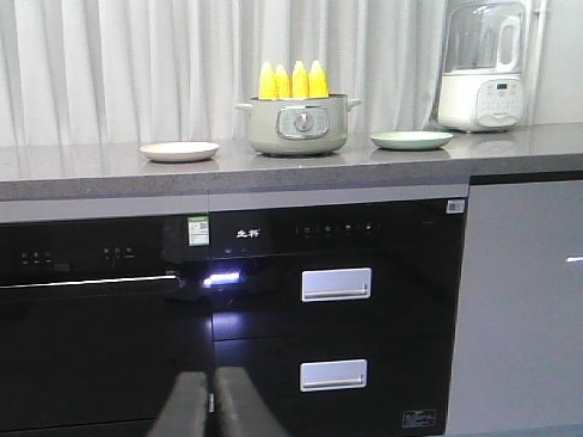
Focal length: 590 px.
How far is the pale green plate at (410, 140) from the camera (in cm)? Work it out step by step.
Actual size: about 17.9 cm
Endpoints: (372, 140), (449, 140)
Size in pixels = 449 - 372 = 77 px
Distance from the camera = focal length * actual size / size in pixels = 590 * 17.9 / 77 = 137.2 cm
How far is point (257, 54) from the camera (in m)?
1.812
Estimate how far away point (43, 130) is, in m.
1.827
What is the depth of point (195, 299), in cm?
135.5
